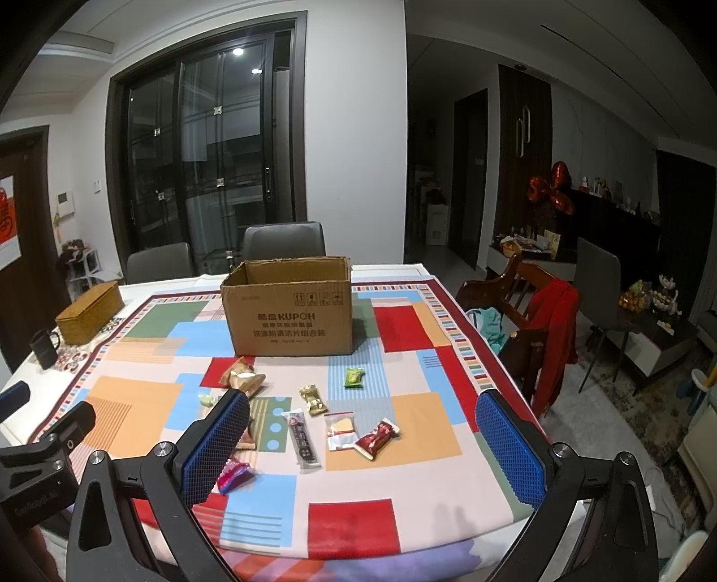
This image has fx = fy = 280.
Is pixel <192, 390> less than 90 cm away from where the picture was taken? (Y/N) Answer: Y
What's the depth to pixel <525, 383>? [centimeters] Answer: 71.1
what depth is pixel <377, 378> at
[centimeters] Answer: 46.7
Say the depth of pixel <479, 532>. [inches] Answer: 8.4
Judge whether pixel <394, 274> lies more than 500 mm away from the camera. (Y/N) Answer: Y
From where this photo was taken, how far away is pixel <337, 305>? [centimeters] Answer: 46.4
